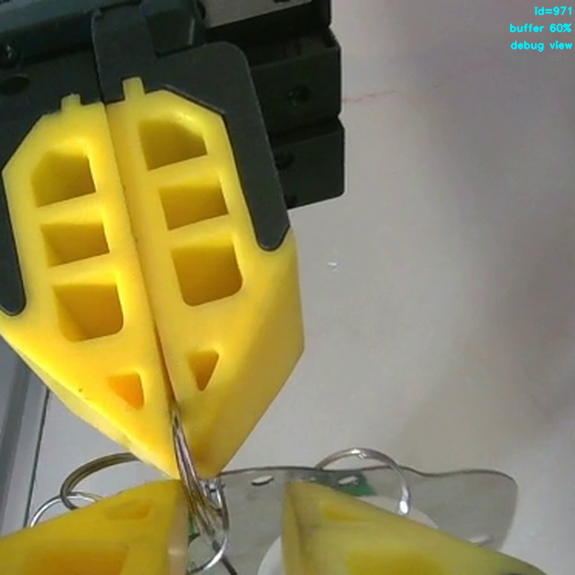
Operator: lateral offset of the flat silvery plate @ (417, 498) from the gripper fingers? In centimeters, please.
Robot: Right by 8.4 cm
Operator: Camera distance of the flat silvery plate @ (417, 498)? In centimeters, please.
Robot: 27.6 cm
